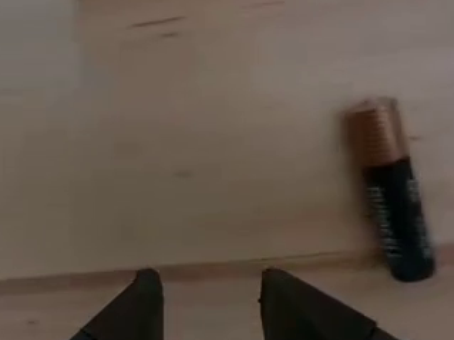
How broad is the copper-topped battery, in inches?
Around 0.5 in, I'd say.
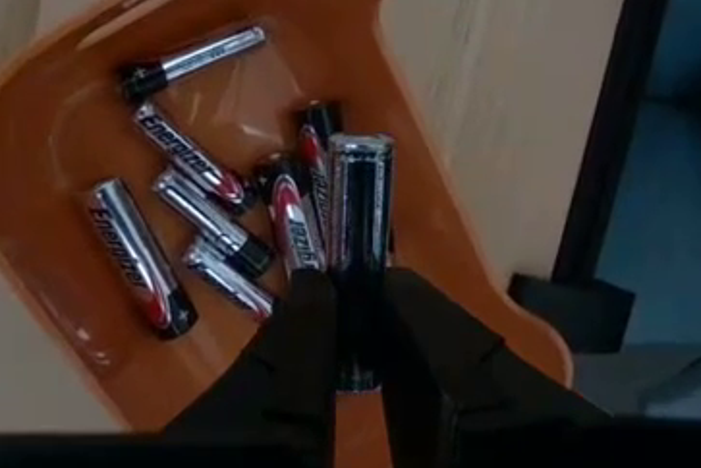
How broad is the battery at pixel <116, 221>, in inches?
Around 0.5 in, I'd say.
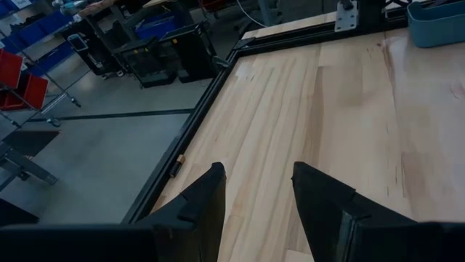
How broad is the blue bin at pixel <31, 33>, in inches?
Around 13.9 in, I'd say.
